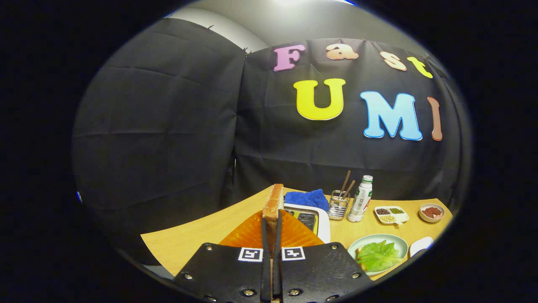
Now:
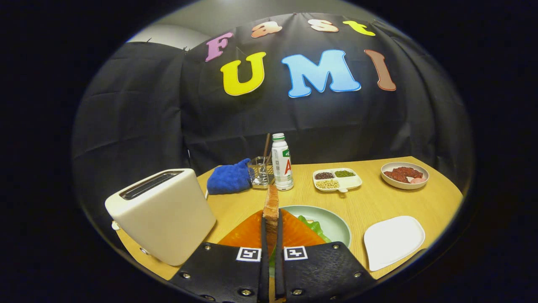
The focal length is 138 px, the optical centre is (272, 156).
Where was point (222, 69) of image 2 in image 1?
[295, 85]
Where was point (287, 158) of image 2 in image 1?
[369, 197]
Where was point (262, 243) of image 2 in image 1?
on the gripper
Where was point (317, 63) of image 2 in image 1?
[392, 105]
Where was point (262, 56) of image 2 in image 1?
[341, 83]
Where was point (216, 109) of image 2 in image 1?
[284, 127]
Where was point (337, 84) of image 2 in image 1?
[406, 132]
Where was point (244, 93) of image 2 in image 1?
[319, 119]
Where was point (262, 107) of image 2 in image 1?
[337, 138]
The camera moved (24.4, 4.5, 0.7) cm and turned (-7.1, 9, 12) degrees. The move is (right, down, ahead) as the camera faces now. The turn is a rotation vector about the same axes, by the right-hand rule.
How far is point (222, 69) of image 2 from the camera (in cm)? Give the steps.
In image 1: (295, 85)
Lens distortion: too large to triangulate
Depth ≈ 68.2 cm
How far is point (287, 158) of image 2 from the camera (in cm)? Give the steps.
In image 1: (369, 197)
Lens distortion: too large to triangulate
Depth ≈ 41.6 cm
